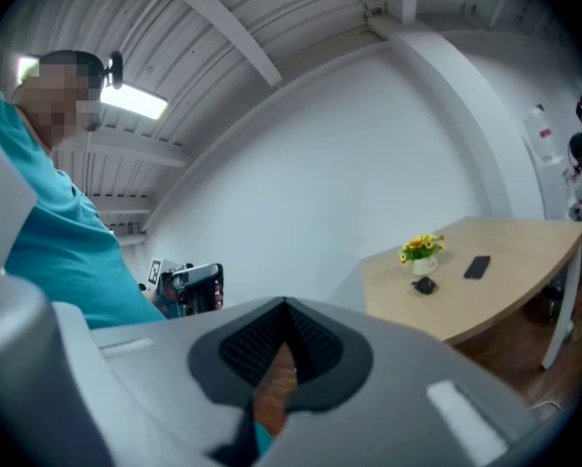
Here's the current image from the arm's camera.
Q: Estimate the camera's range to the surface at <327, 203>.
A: 128 centimetres
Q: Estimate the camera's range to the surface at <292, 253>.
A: 146 centimetres
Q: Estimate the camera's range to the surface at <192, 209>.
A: 207 centimetres
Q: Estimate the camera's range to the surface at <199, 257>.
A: 209 centimetres
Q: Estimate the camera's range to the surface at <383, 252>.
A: 113 centimetres
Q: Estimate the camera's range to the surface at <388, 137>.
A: 101 centimetres
